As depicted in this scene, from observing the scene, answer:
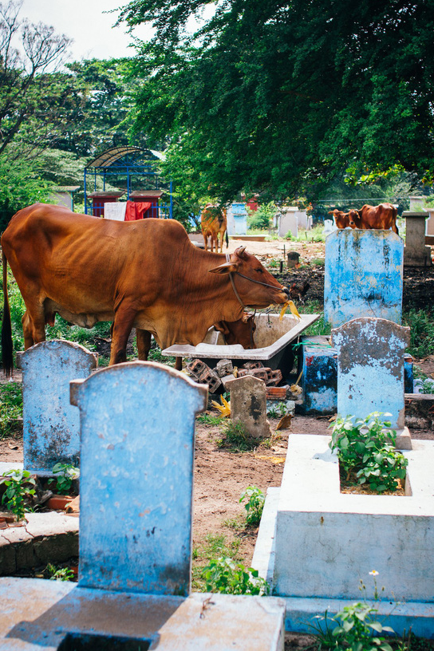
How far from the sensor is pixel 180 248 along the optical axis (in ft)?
23.6

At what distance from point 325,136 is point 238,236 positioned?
20583mm

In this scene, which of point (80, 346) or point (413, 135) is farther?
point (413, 135)

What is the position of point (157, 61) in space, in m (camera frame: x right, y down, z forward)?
(-1.12, -4.97, 11.79)

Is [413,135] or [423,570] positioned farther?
[413,135]

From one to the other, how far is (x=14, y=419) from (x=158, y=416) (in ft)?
13.7

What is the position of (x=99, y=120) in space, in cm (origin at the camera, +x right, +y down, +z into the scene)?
(-703, -1223, 3749)

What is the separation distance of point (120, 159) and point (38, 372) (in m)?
18.1

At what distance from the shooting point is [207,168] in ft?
39.8

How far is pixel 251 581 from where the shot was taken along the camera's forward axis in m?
3.30

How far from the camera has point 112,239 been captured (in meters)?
7.09

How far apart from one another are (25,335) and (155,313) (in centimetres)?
172

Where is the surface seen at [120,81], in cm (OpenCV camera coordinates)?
(-201, -510, 1312)

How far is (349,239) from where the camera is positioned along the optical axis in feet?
28.4

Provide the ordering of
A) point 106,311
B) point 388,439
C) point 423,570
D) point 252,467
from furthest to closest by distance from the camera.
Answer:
point 106,311 → point 252,467 → point 388,439 → point 423,570

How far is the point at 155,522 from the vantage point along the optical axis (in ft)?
8.43

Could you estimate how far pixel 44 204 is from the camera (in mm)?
7639

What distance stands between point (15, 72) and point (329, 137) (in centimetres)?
1736

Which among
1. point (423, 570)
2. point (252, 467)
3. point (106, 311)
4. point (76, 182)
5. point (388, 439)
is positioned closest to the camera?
point (423, 570)

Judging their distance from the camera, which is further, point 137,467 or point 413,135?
point 413,135

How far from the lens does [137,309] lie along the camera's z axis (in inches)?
275

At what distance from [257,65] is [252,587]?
913 cm

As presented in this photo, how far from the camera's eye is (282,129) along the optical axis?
37.1 feet
